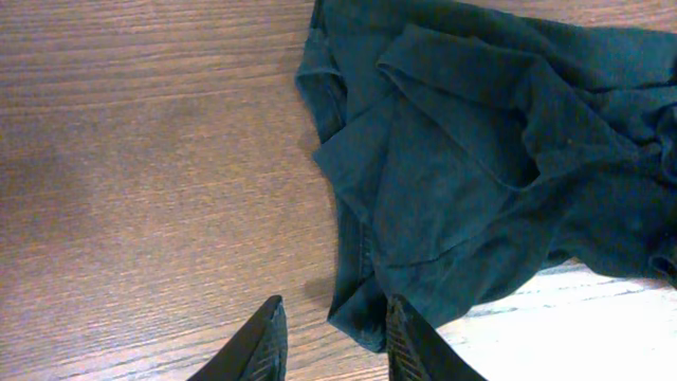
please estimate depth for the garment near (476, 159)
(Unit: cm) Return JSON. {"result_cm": 20.2}
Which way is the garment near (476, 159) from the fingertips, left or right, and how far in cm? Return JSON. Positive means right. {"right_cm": 8.1}
